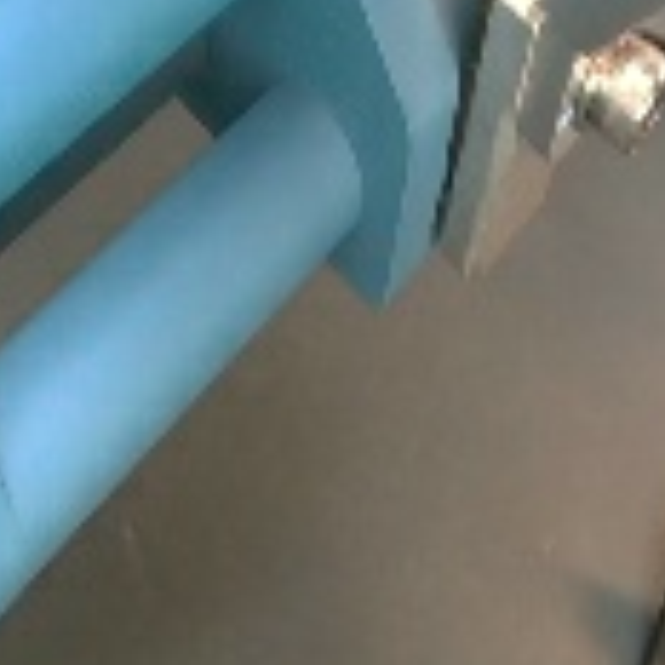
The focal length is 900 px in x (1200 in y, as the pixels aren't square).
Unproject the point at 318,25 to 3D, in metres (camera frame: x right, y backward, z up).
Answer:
(-0.002, -0.125, 0.033)

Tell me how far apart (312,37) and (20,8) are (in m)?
0.043

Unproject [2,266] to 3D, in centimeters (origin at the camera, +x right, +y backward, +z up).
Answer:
(-9.0, -23.7, 1.3)

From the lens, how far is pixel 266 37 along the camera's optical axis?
0.134 meters

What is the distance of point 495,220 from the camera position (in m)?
0.138

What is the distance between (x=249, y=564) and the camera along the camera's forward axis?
0.213 metres

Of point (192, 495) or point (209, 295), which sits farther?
point (192, 495)

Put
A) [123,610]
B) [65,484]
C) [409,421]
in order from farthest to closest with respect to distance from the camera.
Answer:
1. [409,421]
2. [123,610]
3. [65,484]

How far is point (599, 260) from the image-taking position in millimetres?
261

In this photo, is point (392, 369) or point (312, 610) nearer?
point (312, 610)

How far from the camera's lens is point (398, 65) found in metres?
0.120

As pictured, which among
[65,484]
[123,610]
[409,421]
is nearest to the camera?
[65,484]

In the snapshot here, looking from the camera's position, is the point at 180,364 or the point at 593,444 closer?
the point at 180,364

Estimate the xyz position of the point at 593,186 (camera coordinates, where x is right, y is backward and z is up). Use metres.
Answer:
(0.077, -0.272, 0.033)

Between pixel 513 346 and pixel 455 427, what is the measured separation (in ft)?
0.084

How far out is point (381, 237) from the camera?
0.450ft

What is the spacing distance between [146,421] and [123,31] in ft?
0.124

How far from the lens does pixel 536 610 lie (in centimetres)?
21.7

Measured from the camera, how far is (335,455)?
0.227m

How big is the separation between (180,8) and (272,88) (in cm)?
2.5

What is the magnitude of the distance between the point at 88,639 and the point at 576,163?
17.3 centimetres

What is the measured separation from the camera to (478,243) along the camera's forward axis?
0.139m

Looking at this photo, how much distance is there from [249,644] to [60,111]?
0.125 meters
